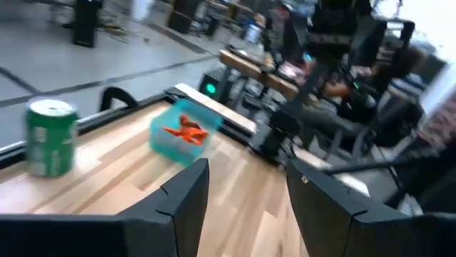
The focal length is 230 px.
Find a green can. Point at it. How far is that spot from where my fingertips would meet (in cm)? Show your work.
Where the fingertips would meet: pixel (250, 170), depth ≈ 11.0 cm
Green can: pixel (51, 114), depth ≈ 31.9 cm
Ahead = object depth − fingertip depth = 31.9 − 11.0 = 20.9 cm
Right of the fingertips ≈ -25.9 cm
Down from the fingertips ≈ -4.1 cm
Total distance = √(ahead² + right² + down²) = √(20.9² + (-25.9)² + (-4.1)²) = 33.5 cm
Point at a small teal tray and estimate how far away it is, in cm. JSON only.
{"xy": [168, 145], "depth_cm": 50.9}
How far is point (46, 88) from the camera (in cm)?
195.3
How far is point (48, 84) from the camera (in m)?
2.013
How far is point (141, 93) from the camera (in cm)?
253.4
